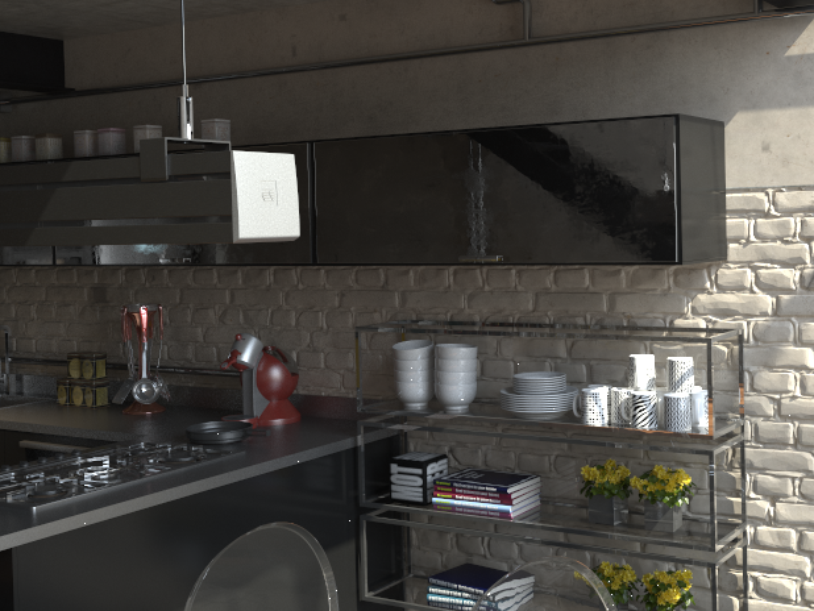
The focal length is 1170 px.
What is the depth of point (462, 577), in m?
3.84
